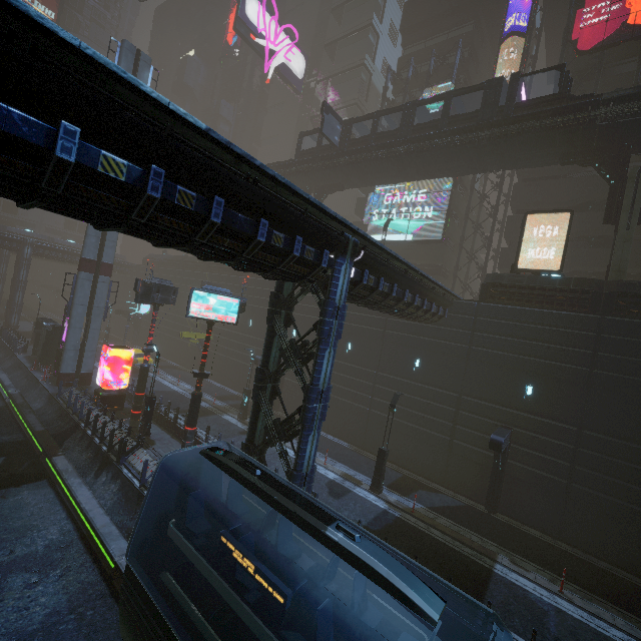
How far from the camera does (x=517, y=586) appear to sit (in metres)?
12.8

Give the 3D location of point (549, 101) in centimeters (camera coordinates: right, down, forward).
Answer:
(1409, -1347, 1973)

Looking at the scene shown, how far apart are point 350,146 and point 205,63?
66377 millimetres

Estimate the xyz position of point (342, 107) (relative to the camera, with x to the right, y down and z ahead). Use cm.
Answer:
(330, -3266, 4919)

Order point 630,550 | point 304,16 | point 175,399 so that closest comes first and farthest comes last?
point 630,550, point 175,399, point 304,16

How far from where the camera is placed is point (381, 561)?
18.0 ft

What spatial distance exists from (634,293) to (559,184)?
15.6 m

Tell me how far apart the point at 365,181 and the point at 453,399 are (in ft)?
72.9

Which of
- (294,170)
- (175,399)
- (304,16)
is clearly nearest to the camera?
(175,399)

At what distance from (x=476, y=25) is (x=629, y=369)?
40149 millimetres

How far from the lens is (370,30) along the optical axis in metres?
48.1

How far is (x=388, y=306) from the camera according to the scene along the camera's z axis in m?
15.9

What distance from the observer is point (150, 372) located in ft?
113

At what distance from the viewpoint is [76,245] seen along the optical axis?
57.6 m

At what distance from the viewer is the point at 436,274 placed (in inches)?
1347

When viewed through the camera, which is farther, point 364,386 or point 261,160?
point 261,160

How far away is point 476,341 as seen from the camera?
2008cm

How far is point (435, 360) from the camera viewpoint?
21672 millimetres

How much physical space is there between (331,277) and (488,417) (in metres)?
14.7

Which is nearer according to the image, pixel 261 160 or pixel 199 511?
pixel 199 511

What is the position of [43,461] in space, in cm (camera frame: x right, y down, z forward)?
(-1428, 726, 1653)

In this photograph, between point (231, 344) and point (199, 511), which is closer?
point (199, 511)

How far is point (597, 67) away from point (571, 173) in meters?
7.71
